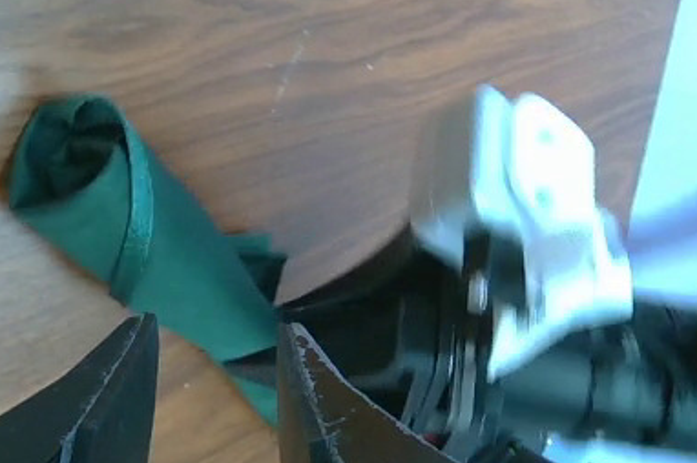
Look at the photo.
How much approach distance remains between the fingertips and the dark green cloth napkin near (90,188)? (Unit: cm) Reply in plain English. Close to 7.7cm.
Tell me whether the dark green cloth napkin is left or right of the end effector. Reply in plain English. Left, that's it.
